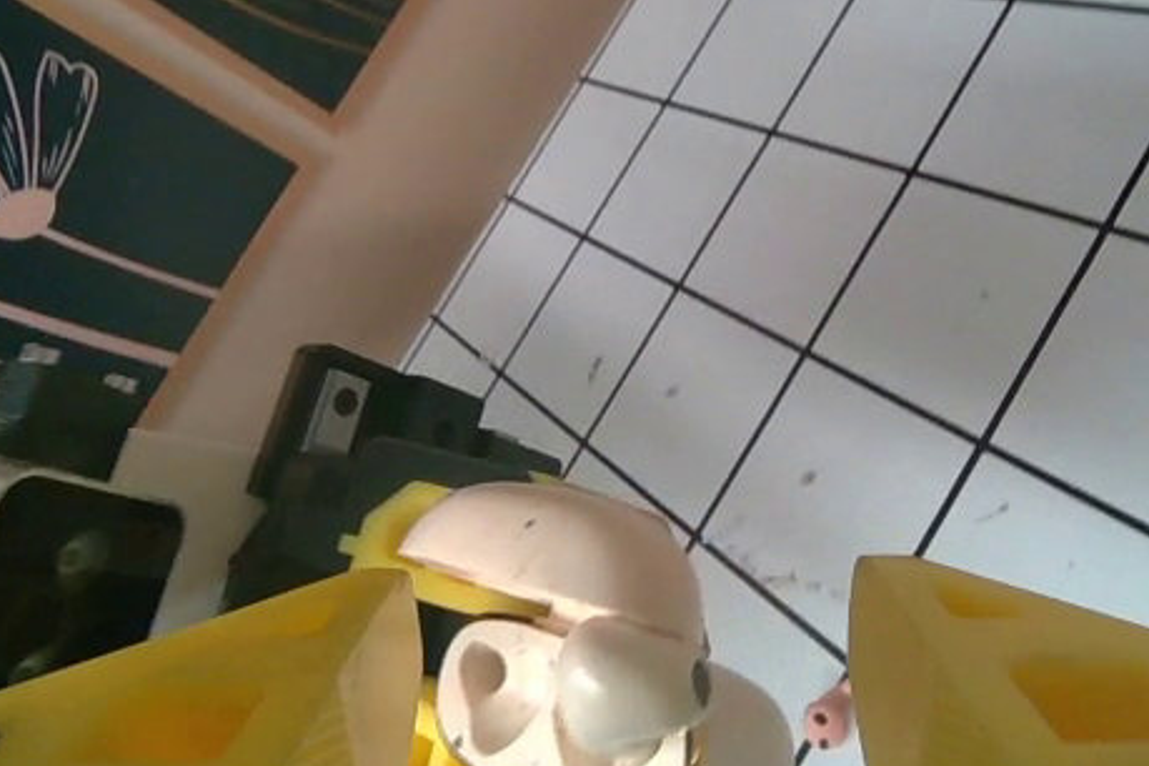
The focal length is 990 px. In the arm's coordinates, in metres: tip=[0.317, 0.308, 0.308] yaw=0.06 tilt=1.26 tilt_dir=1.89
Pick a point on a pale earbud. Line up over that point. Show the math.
Pale earbud: pixel (634, 687)
Going straight down, the gripper lands: below the picture
Error right in the picture ≈ -0.014 m
Error up in the picture ≈ 0.001 m
Picture right, in the arm's axes = (cos(yaw), sin(yaw)) = (cos(0.06), sin(0.06)) = (0.998, 0.060)
Picture up, in the arm's axes = (-sin(yaw), cos(yaw)) = (-0.060, 0.998)
Move = error right × picture right + error up × picture up = -0.014 × (0.998, 0.060) + 0.001 × (-0.060, 0.998) = (-0.014, 0.000) m
Target = tip + move = (0.317, 0.308) + (-0.014, 0.000) = (0.303, 0.308) m
Distance to move = √((-0.014)² + 0.000²) = 0.014 m
Already lined up (within 0.02 m)? 0.014 < 0.02, so yes
